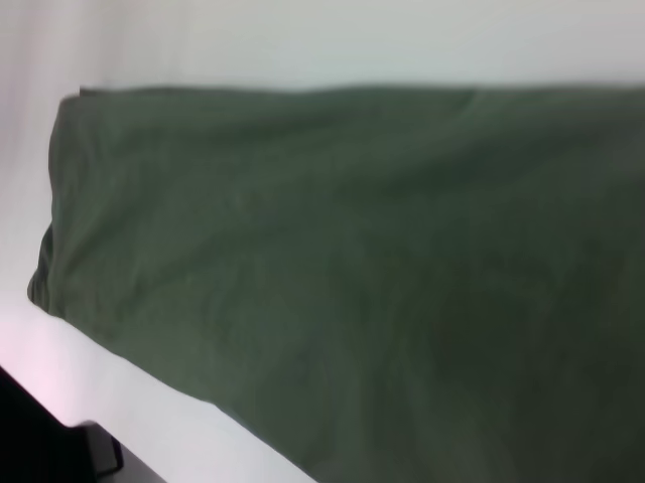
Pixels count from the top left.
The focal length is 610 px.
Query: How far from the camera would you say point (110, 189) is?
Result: 48.3 cm.
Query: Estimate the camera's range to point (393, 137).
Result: 30.5 cm.
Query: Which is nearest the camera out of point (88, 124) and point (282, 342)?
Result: Point (282, 342).
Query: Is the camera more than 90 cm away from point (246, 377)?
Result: No.
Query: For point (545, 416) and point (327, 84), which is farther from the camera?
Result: Point (327, 84).
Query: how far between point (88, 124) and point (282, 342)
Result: 30.6 cm.
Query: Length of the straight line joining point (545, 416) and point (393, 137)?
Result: 14.6 cm.
